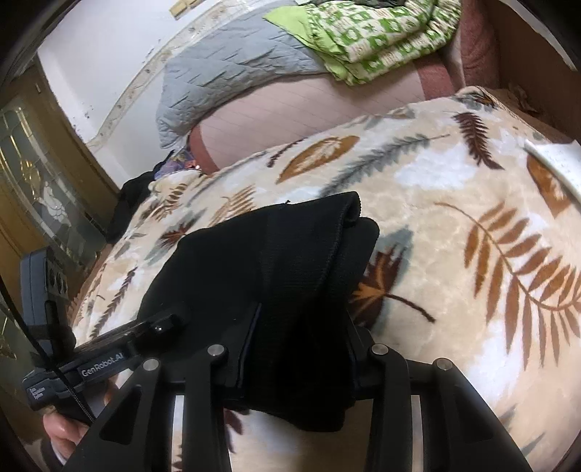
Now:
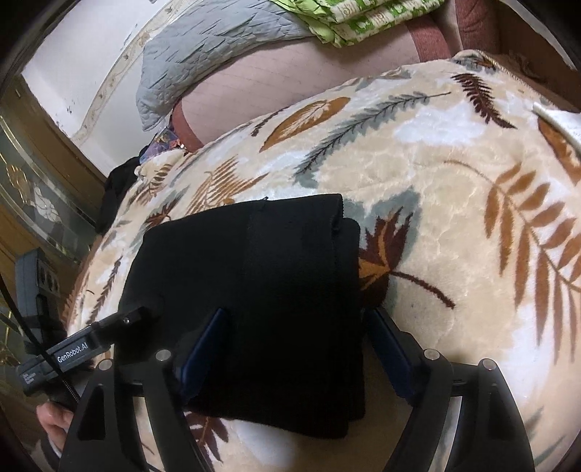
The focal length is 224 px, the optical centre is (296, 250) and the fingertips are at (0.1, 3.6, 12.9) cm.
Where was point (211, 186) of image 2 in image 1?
[229, 211]
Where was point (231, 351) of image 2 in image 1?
[256, 353]
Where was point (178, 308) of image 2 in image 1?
[207, 317]
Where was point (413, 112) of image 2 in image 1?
[413, 155]
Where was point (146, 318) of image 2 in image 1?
[176, 326]
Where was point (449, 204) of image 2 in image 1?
[435, 241]
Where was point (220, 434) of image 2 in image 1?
[235, 427]
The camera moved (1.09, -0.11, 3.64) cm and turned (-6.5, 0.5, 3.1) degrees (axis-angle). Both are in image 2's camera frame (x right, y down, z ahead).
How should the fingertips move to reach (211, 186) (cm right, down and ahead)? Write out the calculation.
Match in image 1: (229, 211)
Lens distortion: too large to triangulate
Estimated depth ≈ 32.0 cm
Right of the camera ≈ -13.2 cm
Down from the camera ≈ -9.9 cm
From the fingertips = (right, down, depth) - fingertips = (-13.2, -9.9, 32.0) - (0.1, 3.6, 12.9) = (-13.3, -13.5, 19.1) cm
Between the fingers? no
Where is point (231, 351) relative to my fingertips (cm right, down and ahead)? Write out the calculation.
Match in image 1: (256, 353)
Lens distortion: too large to triangulate
Estimated depth ≈ 11.5 cm
Right of the camera ≈ -3.7 cm
Down from the camera ≈ 5.8 cm
From the fingertips = (right, down, depth) - fingertips = (-3.7, 5.8, 11.5) - (0.1, 3.6, 12.9) = (-3.8, 2.2, -1.4) cm
Between the fingers? maybe
